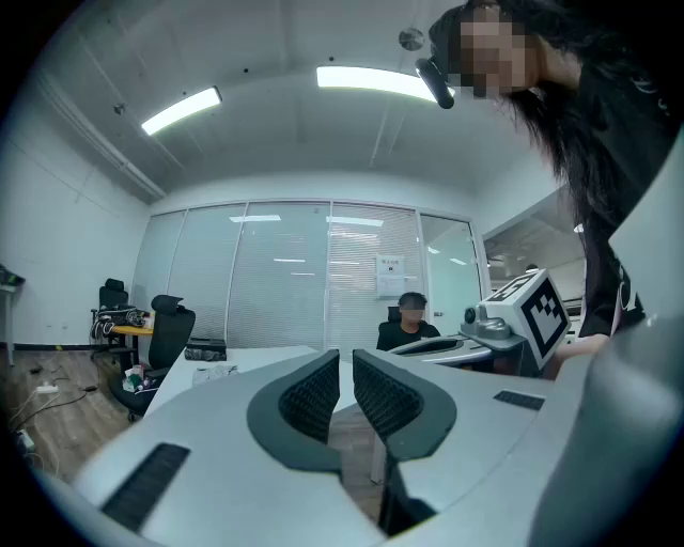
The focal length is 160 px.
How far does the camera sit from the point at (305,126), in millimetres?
Its depth is about 1935 mm.
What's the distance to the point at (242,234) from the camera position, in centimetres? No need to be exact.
172 cm, roughly.
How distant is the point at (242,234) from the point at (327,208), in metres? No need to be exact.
I'd say 1.08 m.
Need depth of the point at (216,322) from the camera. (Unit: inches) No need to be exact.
Roughly 58 in from the viewpoint.
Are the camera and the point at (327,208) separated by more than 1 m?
yes
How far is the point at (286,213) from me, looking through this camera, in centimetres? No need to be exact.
182 cm or so.
